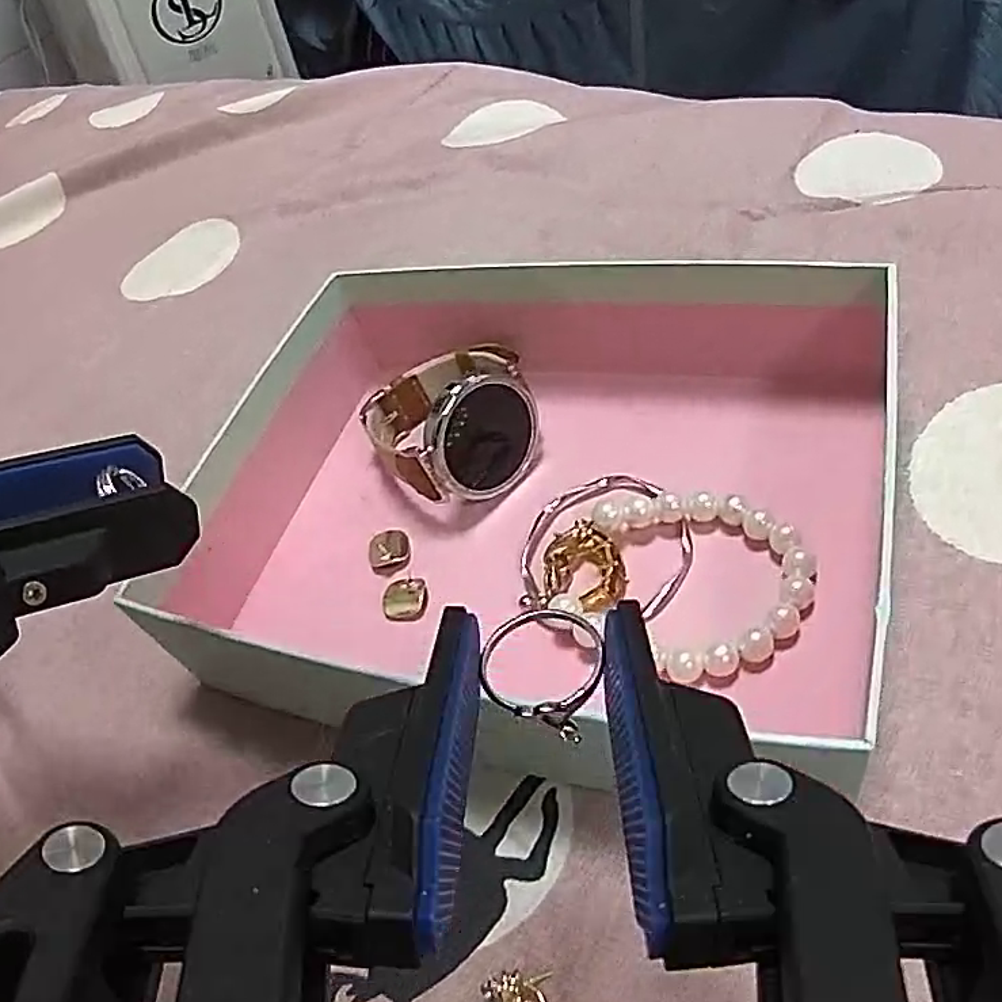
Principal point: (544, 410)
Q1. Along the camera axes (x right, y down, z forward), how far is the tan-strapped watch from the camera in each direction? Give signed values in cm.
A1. (-2.8, 0.4, 25.0)

